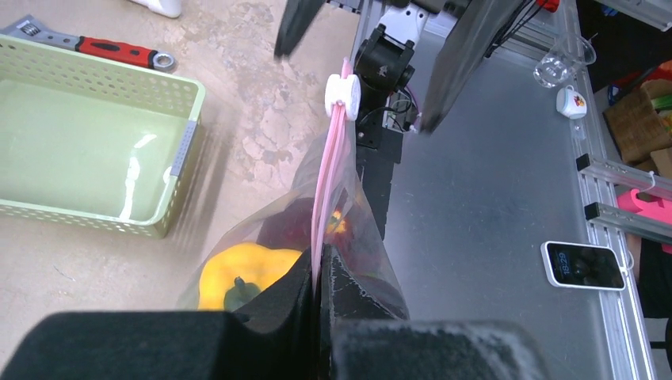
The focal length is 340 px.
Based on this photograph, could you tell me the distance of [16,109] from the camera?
1.498 ft

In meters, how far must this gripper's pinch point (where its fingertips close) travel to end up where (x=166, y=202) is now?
0.296

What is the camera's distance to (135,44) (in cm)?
54.9

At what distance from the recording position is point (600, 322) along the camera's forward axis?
22.10 inches

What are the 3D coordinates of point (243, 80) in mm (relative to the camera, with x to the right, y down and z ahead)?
(-166, -192, 577)

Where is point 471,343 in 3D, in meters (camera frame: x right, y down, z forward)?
(0.012, 0.014, 0.031)

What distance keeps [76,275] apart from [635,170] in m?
1.001

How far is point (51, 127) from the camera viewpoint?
0.458 metres

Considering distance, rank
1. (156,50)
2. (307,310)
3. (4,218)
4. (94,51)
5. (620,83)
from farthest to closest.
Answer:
(620,83) > (156,50) > (94,51) > (4,218) > (307,310)

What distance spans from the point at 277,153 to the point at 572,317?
548 mm

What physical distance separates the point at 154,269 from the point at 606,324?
2.303ft

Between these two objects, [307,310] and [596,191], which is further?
[596,191]

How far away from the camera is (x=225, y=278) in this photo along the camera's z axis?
192 millimetres

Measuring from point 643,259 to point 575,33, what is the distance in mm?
606

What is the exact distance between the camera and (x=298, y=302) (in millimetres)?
84

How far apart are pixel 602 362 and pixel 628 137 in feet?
7.247

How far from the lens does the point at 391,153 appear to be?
1.922ft

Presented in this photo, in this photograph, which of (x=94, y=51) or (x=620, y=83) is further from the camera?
(x=620, y=83)

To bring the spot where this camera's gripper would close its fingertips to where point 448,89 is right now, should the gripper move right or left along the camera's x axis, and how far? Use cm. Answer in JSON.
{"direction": "right", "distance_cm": 4.5}

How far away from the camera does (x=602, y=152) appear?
73.7 centimetres

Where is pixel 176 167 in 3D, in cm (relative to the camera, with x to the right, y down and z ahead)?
(-19.3, -3.0, 39.6)

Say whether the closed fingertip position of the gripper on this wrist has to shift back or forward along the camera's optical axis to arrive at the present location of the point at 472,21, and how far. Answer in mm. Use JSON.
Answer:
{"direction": "back", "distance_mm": 30}

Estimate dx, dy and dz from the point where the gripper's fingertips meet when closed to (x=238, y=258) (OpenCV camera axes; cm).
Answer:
(-5.2, 1.4, 5.0)

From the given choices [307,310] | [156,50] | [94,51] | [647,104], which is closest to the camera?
[307,310]

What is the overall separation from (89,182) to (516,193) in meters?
0.681

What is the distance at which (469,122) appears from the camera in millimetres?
673
